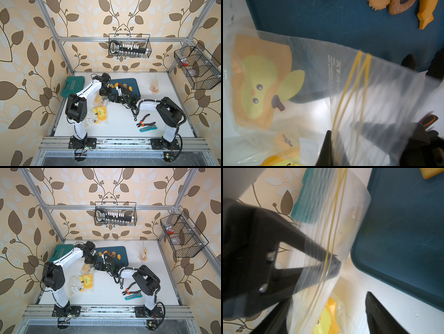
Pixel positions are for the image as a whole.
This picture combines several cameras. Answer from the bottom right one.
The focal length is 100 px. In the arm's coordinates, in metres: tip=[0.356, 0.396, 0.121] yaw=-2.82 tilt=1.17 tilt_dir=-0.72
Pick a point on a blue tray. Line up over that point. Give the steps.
Blue tray: at (417, 228)
Where the gripper would land: (328, 298)
Error right in the picture ≈ 0.068 m
Error up in the picture ≈ 0.080 m
Picture right, in the arm's axes = (cos(yaw), sin(yaw)) = (cos(-2.82), sin(-2.82)) = (-0.949, -0.316)
Picture up, in the arm's axes = (-sin(yaw), cos(yaw)) = (0.316, -0.949)
Move = error right × picture right + error up × picture up = 0.068 × (-0.949, -0.316) + 0.080 × (0.316, -0.949) = (-0.039, -0.097) m
New position = tip + move = (0.356, 0.396) + (-0.039, -0.097) = (0.317, 0.299) m
Length of the move = √((-0.039)² + (-0.097)²) = 0.105 m
Lined up before moving (within 0.02 m)? 0.105 ≥ 0.02, so no
